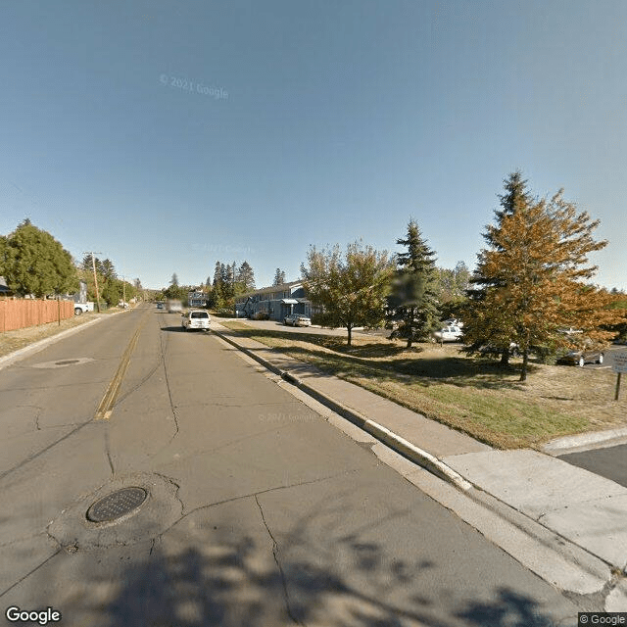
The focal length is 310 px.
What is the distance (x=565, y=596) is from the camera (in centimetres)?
239

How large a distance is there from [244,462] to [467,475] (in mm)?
2958

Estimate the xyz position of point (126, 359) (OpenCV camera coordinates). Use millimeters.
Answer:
(-7030, 1716, 11570)

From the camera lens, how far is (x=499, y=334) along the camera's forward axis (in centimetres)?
949

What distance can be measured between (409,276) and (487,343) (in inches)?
305

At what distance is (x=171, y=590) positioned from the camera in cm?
236

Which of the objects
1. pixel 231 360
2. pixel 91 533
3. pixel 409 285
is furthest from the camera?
pixel 409 285

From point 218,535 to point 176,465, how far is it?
159cm

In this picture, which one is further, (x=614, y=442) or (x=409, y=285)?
(x=409, y=285)

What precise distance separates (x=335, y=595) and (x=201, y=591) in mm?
1032

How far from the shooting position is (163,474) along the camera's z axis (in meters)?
3.99

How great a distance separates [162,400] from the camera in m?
6.87

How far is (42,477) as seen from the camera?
3887mm

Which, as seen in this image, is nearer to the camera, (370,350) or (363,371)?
(363,371)

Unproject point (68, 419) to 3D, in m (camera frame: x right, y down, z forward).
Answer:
(-4.60, 1.99, 5.76)

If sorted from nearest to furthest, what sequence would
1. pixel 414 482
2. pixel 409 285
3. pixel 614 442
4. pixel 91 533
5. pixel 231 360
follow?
pixel 91 533 < pixel 414 482 < pixel 614 442 < pixel 231 360 < pixel 409 285

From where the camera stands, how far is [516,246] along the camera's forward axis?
9.33 m

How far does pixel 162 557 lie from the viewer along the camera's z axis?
267cm

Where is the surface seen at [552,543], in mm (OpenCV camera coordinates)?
(2222, 2140, 2861)

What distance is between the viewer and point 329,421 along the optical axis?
19.5ft

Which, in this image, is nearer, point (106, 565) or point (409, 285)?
point (106, 565)

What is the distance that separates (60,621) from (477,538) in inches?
135

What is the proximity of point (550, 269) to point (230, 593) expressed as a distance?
35.6 feet
